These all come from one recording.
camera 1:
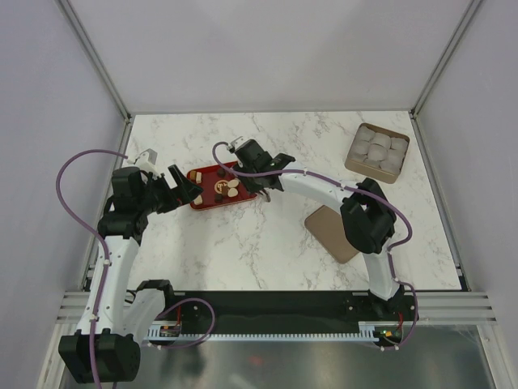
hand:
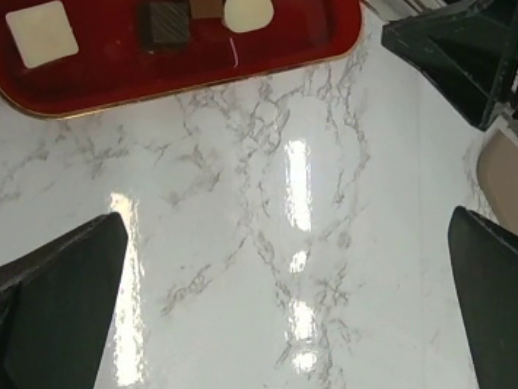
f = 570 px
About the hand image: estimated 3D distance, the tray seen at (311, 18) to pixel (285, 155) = 9.6 centimetres.
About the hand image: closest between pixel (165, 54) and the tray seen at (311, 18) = Pixel (165, 54).
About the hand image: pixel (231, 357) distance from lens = 36.7 centimetres.
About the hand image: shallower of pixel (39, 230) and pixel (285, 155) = Pixel (39, 230).
